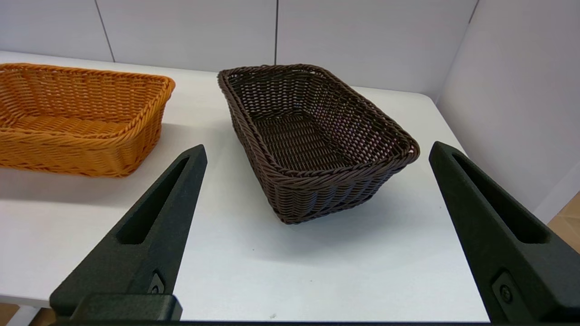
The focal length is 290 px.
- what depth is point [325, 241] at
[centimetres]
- The depth is 32.9 cm.
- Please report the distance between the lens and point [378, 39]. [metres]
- It's about 0.598 m away.
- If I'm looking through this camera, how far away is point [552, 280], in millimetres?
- It's 66 mm away.
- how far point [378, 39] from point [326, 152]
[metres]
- Straight line: 0.312 m.
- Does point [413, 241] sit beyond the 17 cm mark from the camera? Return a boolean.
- true
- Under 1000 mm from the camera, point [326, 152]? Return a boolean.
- true
